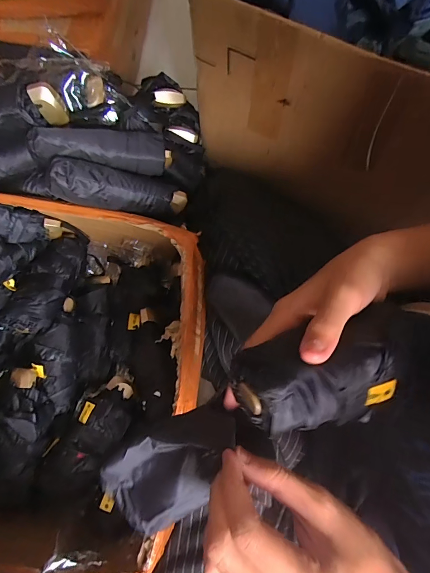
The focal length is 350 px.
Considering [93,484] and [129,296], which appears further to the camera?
[129,296]

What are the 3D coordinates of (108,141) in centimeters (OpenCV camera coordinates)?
(-13.2, -17.8, 42.6)

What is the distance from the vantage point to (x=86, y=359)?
0.524 m

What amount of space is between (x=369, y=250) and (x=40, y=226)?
1.425 feet

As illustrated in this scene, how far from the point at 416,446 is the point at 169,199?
386 millimetres

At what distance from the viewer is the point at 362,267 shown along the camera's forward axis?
0.246m

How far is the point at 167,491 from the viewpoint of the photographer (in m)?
0.279

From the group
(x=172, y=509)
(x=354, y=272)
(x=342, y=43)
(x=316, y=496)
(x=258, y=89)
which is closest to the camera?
(x=316, y=496)

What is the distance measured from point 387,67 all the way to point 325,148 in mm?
120

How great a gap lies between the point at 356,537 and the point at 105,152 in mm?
441

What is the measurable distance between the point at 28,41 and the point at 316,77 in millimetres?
488

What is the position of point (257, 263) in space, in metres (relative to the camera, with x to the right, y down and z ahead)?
(0.062, -0.033, 0.502)

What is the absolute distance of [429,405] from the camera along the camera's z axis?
294mm

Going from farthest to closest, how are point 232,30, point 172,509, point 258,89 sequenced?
point 258,89, point 232,30, point 172,509

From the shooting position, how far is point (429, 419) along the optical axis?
0.290 m

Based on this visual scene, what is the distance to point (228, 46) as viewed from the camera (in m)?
0.372

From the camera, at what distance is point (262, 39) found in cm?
34.5

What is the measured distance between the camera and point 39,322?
473 millimetres

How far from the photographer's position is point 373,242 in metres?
0.269

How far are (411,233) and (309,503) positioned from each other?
214mm

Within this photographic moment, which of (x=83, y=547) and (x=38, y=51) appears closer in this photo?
(x=83, y=547)

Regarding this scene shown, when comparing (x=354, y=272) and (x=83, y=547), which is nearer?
(x=354, y=272)

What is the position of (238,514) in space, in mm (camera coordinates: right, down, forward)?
(12, 120, 182)
